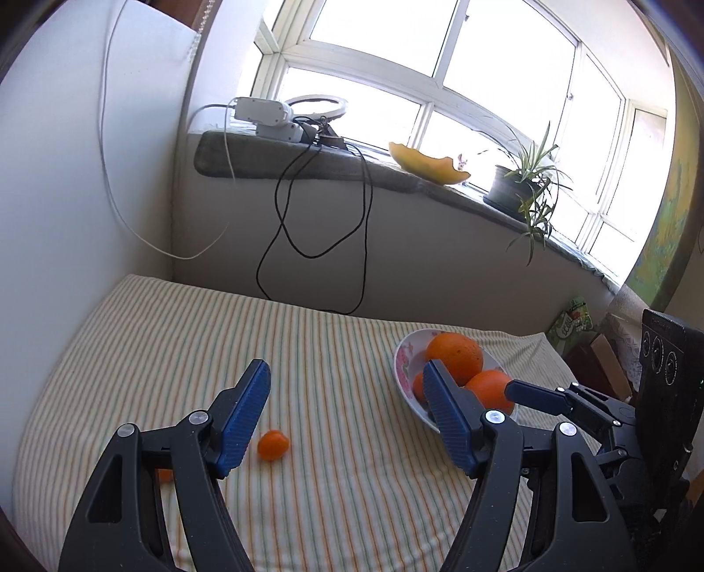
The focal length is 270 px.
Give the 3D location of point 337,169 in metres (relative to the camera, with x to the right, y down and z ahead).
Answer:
(-0.016, -0.214, 0.436)

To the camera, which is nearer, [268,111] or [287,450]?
[287,450]

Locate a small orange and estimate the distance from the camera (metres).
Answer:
(273, 445), 0.187 metres

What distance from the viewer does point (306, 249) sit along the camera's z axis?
51.6cm

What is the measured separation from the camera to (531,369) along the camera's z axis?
1.271 feet

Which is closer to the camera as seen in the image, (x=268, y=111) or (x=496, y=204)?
(x=268, y=111)

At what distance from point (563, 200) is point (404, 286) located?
5.317 ft

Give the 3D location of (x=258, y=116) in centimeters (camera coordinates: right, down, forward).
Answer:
(-16.2, -32.4, 40.4)

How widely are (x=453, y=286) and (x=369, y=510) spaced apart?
1.774 feet

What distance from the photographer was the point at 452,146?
112.0 centimetres

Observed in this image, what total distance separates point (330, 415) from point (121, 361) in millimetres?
226

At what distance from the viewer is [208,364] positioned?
0.25 metres

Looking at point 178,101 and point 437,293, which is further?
point 437,293

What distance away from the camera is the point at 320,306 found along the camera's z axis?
1.962ft

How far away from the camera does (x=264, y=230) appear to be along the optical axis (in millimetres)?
482

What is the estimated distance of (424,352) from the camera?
0.33 m

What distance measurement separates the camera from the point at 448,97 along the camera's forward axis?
95.3 centimetres

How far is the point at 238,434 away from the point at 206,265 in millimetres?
511
